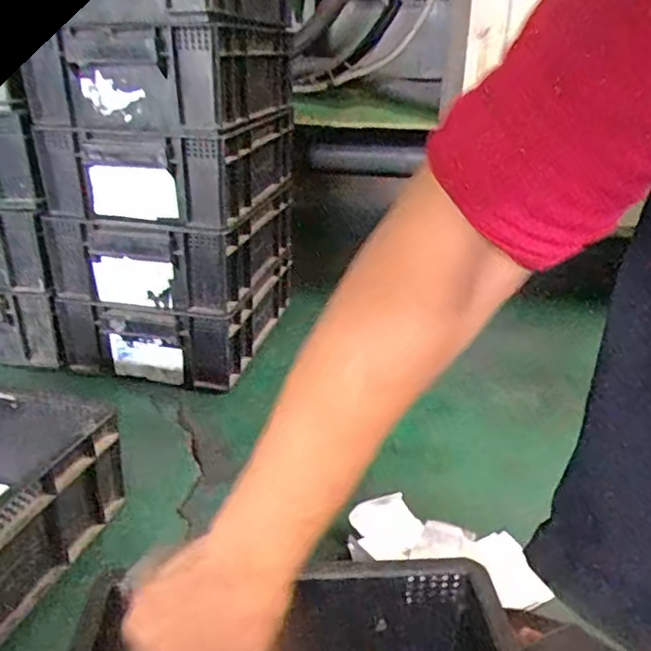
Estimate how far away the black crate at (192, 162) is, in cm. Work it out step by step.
Endpoints: (41, 185), (290, 163)
True size ≈ 34.3 cm
Size in the image = √((290 - 41)² + (185 - 163)²) = 250 px
Focal length ≈ 600 px
Distance from the camera = focal length × true size / size in the image = 600 × 34.3 / 250 = 82.3 cm
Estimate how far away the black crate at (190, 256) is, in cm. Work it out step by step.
Endpoints: (51, 276), (289, 243)
True size ≈ 35.2 cm
Size in the image = √((289 - 51)² + (276 - 243)²) = 240 px
Distance from the camera = focal length × true size / size in the image = 600 × 35.2 / 240 = 88.0 cm
